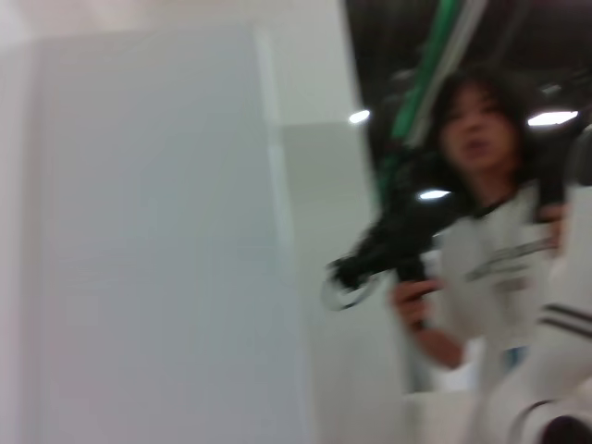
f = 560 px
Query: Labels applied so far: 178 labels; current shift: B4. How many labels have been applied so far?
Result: So far, 178 labels have been applied.
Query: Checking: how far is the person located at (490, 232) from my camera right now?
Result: It's roughly 111.8 cm from the lens.
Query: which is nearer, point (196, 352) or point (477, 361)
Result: Point (196, 352) is closest.
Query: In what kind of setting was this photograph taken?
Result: An indoor space with ceiling lights
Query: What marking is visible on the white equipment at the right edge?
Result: Dark parallel stripes
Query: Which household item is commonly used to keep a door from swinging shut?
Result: A doorstop
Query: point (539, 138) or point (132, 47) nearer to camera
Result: Point (132, 47) is closer.
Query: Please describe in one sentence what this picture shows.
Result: The blurry picture shows a dark-haired person in a white top holding a dark device beside a large pale panel, with white equipment at the right edge.
